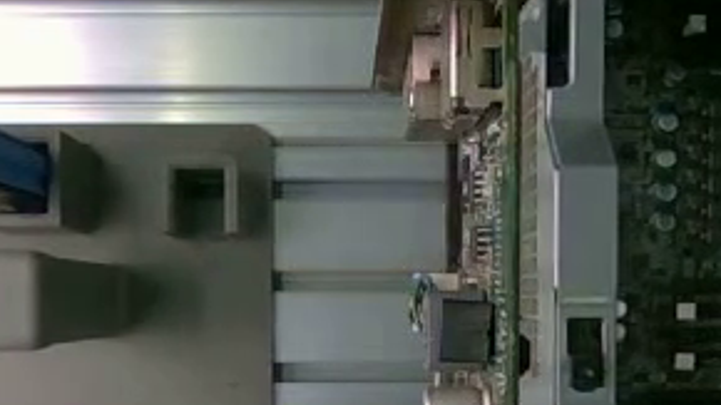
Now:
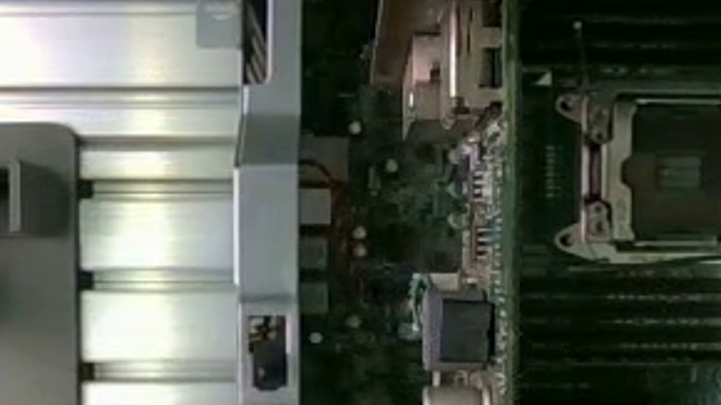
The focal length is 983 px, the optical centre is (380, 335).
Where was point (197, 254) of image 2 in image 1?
[387, 255]
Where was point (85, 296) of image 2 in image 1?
[279, 297]
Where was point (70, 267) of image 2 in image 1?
[266, 268]
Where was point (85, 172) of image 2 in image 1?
[279, 173]
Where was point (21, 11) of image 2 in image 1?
[215, 11]
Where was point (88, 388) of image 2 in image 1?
[281, 389]
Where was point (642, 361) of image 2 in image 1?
out of view
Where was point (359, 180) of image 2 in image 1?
hidden
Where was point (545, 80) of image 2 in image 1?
out of view
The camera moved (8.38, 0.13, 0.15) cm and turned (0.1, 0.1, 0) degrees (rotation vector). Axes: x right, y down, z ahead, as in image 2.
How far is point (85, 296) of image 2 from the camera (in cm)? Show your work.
Same point in image 1: (279, 297)
Lens distortion: small
Corrected for the turn = (279, 297) rotated by (-0.1, -0.1, 0) degrees = (277, 299)
Shift in x = 277 − 85 = 192 px
Pixels from centre = 277 − 380 = -103 px
Depth = (focal length × move right − pixels from centre × move ahead) / shift = (983 × 8.38 − (-103) × 0.15) / 192 = (8237.54 − (-15.45)) / 192 = 8252.99 / 192 = 43.0 cm
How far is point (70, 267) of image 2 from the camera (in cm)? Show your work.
Same point in image 1: (266, 268)
Lens distortion: small
Corrected for the turn = (266, 268) rotated by (-0.1, -0.1, 0) degrees = (264, 270)
Shift in x = 264 − 70 = 194 px
Pixels from centre = 264 − 380 = -116 px
Depth = (focal length × move right − pixels from centre × move ahead) / shift = (983 × 8.38 − (-116) × 0.15) / 194 = (8237.54 − (-17.4)) / 194 = 8254.94 / 194 = 42.6 cm
